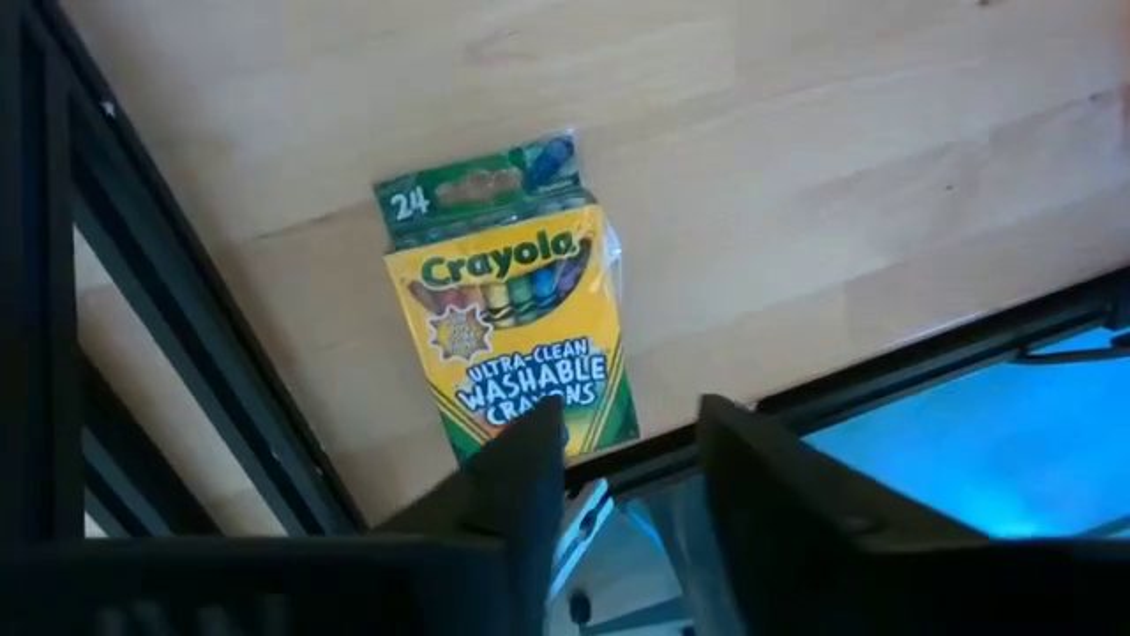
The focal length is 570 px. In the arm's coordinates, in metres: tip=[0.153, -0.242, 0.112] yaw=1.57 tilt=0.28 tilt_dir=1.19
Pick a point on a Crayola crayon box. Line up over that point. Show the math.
Crayola crayon box: pixel (504, 257)
Where the gripper would land: (530, 266)
Error right in the image ≈ -0.008 m
Error up in the image ≈ 0.004 m
Image right, in the arm's axes = (cos(yaw), sin(yaw)) = (cos(1.57), sin(1.57)) = (0.001, 1.000)
Image up, in the arm's axes = (-sin(yaw), cos(yaw)) = (-1.000, 0.001)
Move = error right · image right + error up · image up = -0.008 · (0.001, 1.000) + 0.004 · (-1.000, 0.001) = (-0.004, -0.008) m
Target = tip + move = (0.153, -0.242) + (-0.004, -0.008) = (0.149, -0.250) m
Length of the move = √((-0.004)² + (-0.008)²) = 0.009 m
Lined up already (within 0.02 m)? 0.009 < 0.02, so yes
